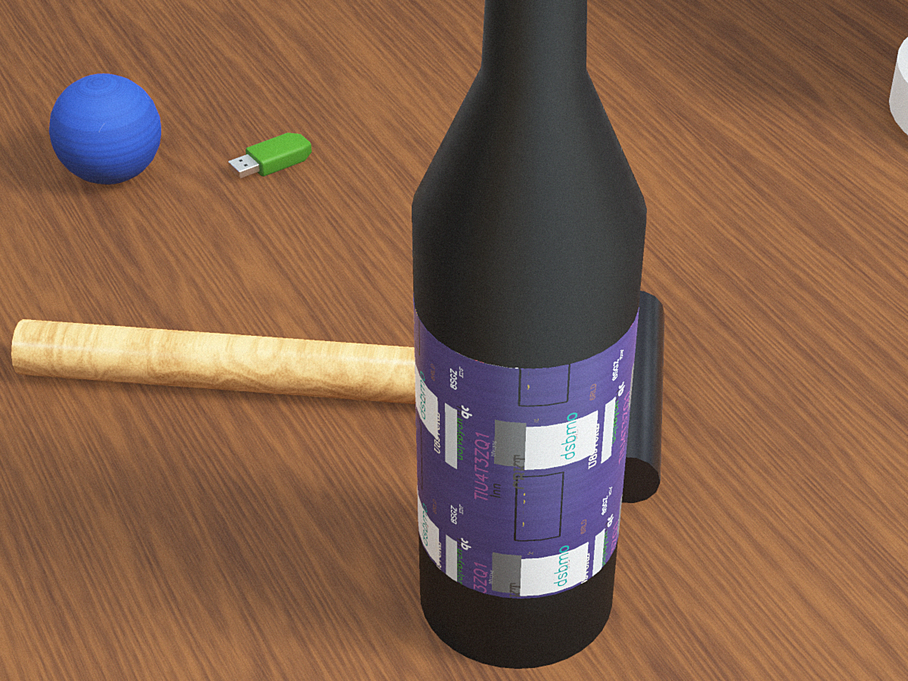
From the camera, how far is the ball near (105,129)?
A. 19 inches B. 33 inches C. 11 inches
B
How far is the surface at (430,676) from me, looking through this camera?
A. 13 inches B. 25 inches
B
Depth-wise, how much farther is the plug near (272,155) than the surface at (410,418)?
A. 3 inches B. 6 inches
B
